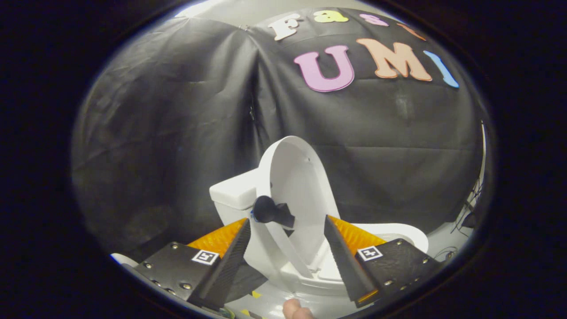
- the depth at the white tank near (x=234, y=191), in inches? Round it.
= 10
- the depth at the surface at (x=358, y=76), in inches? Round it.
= 21
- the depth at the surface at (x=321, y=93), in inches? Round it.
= 27
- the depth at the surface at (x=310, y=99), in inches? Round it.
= 28
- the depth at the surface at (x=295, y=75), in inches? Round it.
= 28
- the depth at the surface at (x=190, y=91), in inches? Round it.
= 19
